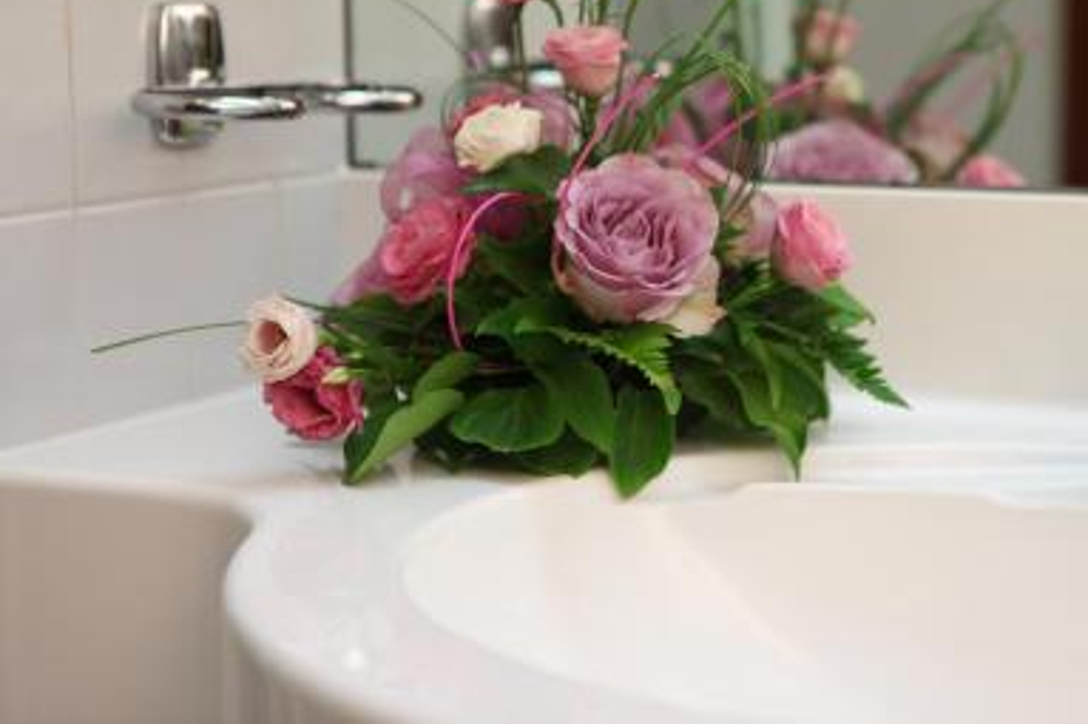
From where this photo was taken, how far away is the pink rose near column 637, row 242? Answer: 1.55 m.
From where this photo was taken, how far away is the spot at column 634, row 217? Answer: 1.56 m.
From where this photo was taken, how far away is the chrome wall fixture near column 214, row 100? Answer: 1.68 m.
